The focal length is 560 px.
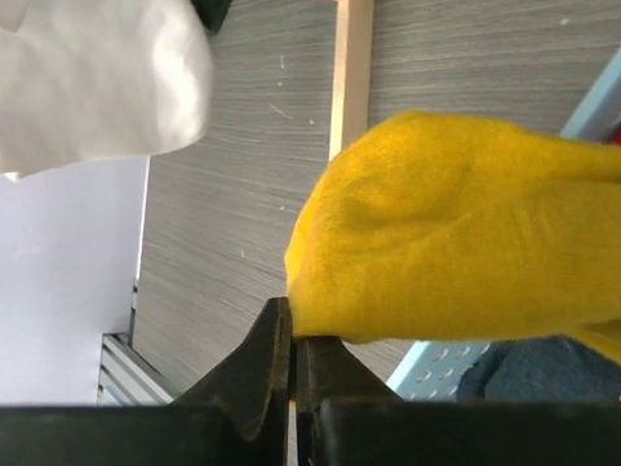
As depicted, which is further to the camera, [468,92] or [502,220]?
[468,92]

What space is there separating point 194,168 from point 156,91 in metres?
0.301

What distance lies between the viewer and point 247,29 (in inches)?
19.60

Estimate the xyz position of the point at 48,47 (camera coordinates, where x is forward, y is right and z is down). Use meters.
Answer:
(0.236, -0.111, -0.079)

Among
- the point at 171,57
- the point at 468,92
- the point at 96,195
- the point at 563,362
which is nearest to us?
the point at 563,362

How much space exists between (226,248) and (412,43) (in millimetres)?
255

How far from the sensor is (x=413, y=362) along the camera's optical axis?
24.0 cm

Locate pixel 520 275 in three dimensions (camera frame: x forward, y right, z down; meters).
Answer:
(0.128, 0.048, 0.010)

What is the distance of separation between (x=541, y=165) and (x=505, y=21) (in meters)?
0.193

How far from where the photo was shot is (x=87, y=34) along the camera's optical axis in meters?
0.247

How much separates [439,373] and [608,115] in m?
0.132

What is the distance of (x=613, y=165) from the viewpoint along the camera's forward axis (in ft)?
0.473

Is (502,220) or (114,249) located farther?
(114,249)

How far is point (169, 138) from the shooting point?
283mm

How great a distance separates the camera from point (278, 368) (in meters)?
0.095

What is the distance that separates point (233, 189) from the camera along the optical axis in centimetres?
51.2

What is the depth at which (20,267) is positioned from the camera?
0.675m

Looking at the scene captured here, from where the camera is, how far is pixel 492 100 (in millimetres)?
309

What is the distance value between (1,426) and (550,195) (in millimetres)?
130

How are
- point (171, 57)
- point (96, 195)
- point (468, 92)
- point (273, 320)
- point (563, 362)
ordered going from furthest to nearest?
1. point (96, 195)
2. point (468, 92)
3. point (171, 57)
4. point (563, 362)
5. point (273, 320)

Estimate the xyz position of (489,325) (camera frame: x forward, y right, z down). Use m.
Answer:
(0.129, 0.041, 0.022)

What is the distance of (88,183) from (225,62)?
28.4 cm

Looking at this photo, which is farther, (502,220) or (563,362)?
(563,362)
